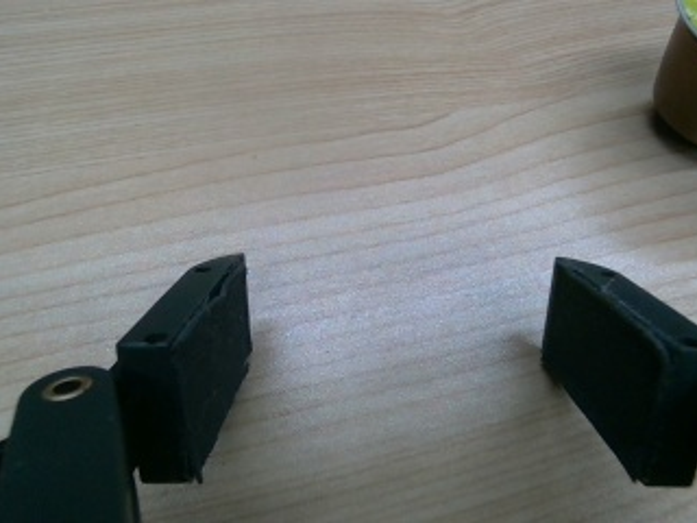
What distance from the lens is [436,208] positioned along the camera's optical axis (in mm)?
127

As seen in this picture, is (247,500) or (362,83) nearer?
(247,500)

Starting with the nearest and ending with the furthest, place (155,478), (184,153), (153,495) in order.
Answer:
1. (155,478)
2. (153,495)
3. (184,153)

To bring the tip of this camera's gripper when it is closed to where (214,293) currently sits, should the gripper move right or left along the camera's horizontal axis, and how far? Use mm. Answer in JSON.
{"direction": "left", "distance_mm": 33}

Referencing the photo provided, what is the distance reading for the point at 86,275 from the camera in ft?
0.383

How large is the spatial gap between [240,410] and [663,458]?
7.6 cm

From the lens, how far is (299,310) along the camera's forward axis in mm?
112

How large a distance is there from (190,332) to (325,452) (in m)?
0.046

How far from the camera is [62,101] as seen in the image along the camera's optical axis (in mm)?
146

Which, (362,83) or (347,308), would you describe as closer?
(347,308)

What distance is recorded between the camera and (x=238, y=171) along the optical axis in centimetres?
13.3

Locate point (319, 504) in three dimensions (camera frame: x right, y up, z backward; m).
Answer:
(-0.006, -0.048, -0.093)

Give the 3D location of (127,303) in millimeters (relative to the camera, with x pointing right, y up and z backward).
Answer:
(-53, -10, -113)

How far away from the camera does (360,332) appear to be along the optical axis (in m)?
0.110

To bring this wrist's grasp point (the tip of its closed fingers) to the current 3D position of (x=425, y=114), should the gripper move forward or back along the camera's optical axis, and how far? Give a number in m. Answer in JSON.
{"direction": "forward", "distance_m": 0.031}

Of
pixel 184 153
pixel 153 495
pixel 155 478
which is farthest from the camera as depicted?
pixel 184 153

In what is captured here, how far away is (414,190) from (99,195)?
3.39 inches

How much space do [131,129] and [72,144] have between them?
0.056 ft

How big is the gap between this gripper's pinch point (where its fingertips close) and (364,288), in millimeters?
7

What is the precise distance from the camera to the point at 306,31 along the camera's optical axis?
16.3cm

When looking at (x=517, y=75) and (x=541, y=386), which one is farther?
(x=517, y=75)

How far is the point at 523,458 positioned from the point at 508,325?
0.029 meters

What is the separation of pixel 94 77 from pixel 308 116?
7.1cm

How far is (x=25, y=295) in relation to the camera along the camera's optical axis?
0.374ft

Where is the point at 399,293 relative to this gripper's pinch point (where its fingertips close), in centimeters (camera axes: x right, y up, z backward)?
(0.2, 0.0, -0.1)

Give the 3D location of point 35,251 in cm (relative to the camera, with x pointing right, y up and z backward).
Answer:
(-7.9, 0.2, -12.0)

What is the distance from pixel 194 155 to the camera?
0.136 metres
